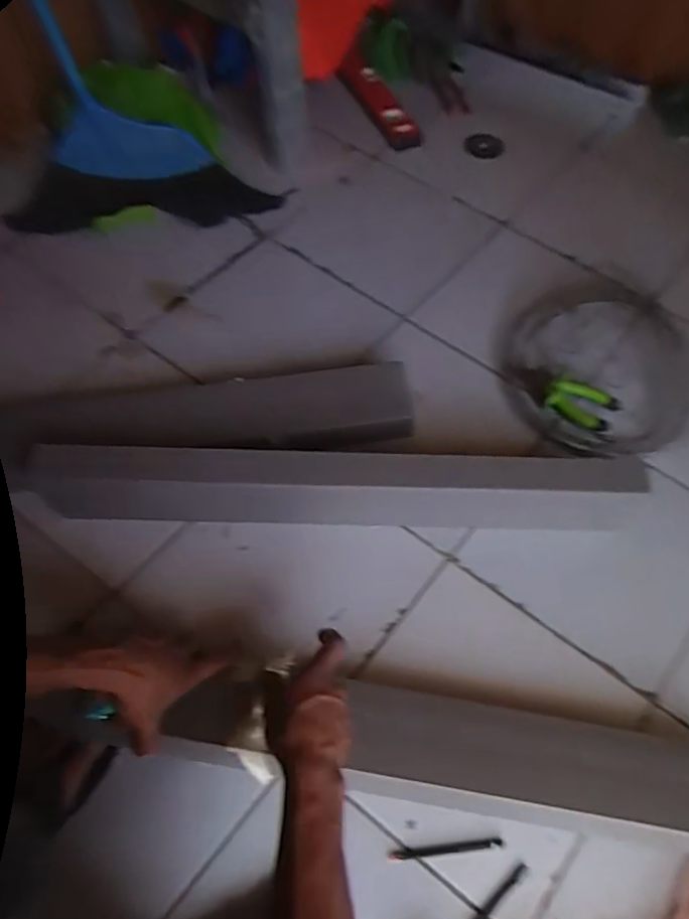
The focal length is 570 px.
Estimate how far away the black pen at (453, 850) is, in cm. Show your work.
Edges: (387, 856), (504, 843)
True span across the view ~ 12.5 cm
Span in pixels = sqrt((504 - 387)**2 + (856 - 843)**2) = 118 px
Depth = focal length * true span / span in pixels = 570 * 12.5 / 118 = 60.4 cm
